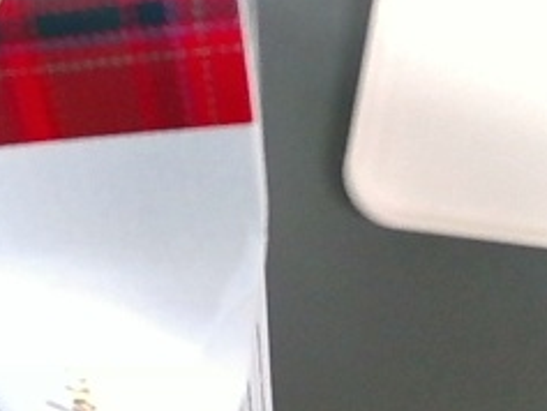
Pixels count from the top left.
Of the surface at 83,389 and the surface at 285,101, the surface at 83,389 is higher.
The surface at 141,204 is 37.8 centimeters above the table.
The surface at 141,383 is 37.7 centimeters above the table.
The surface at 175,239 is 37.8 centimeters above the table.
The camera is 46.4 centimeters above the table.
